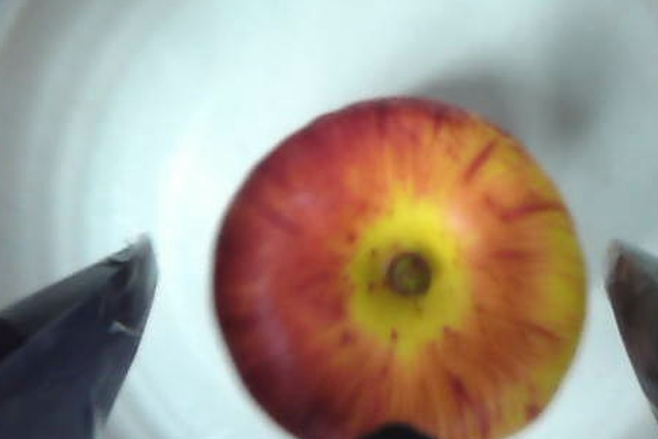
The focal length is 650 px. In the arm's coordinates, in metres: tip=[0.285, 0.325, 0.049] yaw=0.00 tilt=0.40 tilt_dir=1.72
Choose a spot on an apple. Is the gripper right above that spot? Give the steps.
Apple: at (402, 278)
Spot straight below the gripper: (384, 259)
Error right in the image ≈ 0.004 m
Error up in the image ≈ 0.002 m
Image right, in the arm's axes = (cos(yaw), sin(yaw)) = (cos(0.00), sin(0.00)) = (1.000, 0.000)
Image up, in the arm's axes = (-sin(yaw), cos(yaw)) = (0.000, 1.000)
Move = error right × image right + error up × image up = 0.004 × (1.000, 0.000) + 0.002 × (0.000, 1.000) = (0.004, 0.002) m
Goal = tip + move = (0.285, 0.325) + (0.004, 0.002) = (0.289, 0.327) m
Distance to move = √(0.004² + 0.002²) = 0.004 m
Lined up (within 0.02 m)? 0.004 < 0.02, so yes
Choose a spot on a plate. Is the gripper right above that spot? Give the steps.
Plate: at (86, 48)
Spot straight below the gripper: (384, 259)
Error right in the image ≈ -0.074 m
Error up in the image ≈ 0.046 m
Image right, in the arm's axes = (cos(yaw), sin(yaw)) = (cos(0.00), sin(0.00)) = (1.000, 0.000)
Image up, in the arm's axes = (-sin(yaw), cos(yaw)) = (0.000, 1.000)
Move = error right × image right + error up × image up = -0.074 × (1.000, 0.000) + 0.046 × (0.000, 1.000) = (-0.074, 0.046) m
Goal = tip + move = (0.285, 0.325) + (-0.074, 0.046) = (0.211, 0.371) m
Distance to move = √((-0.074)² + 0.046²) = 0.087 m
Lined up (within 0.02 m)? 0.087 ≥ 0.02, so no
